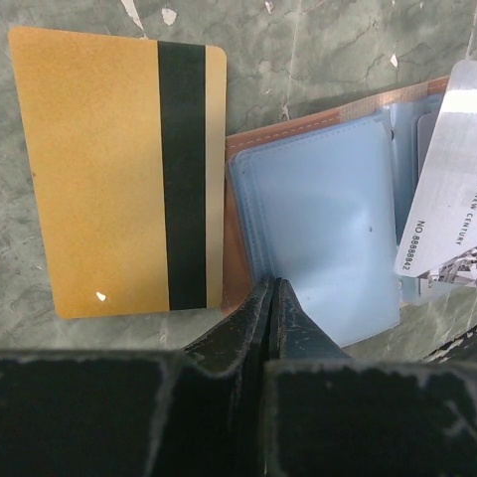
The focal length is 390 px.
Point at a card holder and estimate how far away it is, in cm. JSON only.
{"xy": [312, 219], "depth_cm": 14.0}
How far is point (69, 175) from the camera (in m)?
0.111
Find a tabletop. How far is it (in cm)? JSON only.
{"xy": [322, 40], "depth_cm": 13.0}
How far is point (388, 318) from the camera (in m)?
0.175
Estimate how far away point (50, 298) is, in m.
0.123
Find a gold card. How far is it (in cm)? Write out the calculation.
Pixel: (112, 169)
Edge pixels: (122, 37), (144, 312)
Apparent size = sqrt((144 - 122)^2 + (312 - 37)^2) = 276 px
Real size: about 8.5 cm
Depth = focal length * real size / apparent size = 390 * 8.5 / 276 = 12.0 cm
